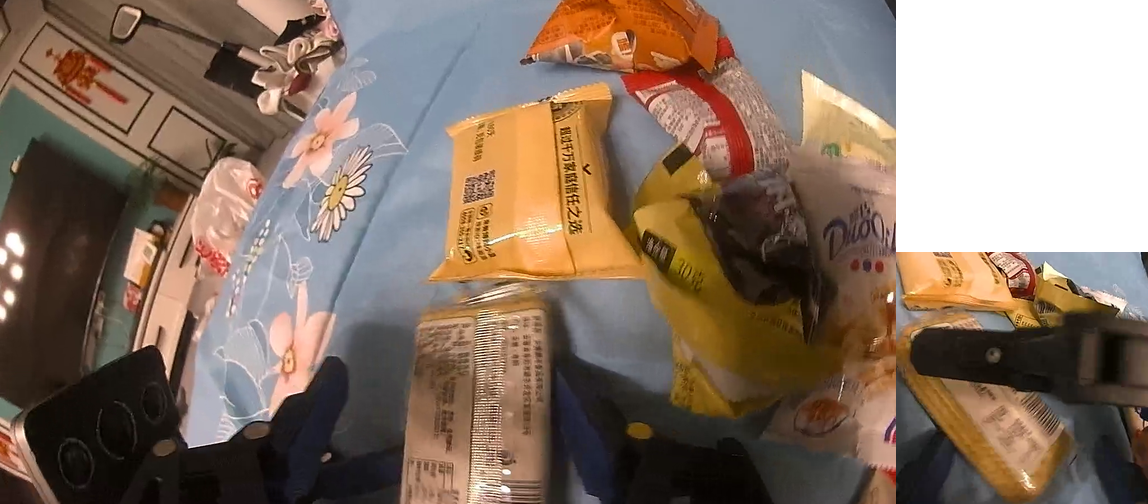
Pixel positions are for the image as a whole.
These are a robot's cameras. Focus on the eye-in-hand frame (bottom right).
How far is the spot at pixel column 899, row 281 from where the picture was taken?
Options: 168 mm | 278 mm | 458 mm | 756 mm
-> 168 mm
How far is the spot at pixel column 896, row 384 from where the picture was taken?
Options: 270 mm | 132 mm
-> 132 mm
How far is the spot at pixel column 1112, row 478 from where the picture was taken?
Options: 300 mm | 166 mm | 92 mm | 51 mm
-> 92 mm
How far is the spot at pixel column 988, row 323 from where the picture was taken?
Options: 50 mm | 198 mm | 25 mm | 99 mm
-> 198 mm
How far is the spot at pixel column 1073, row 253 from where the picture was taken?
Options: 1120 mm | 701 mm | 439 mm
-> 439 mm
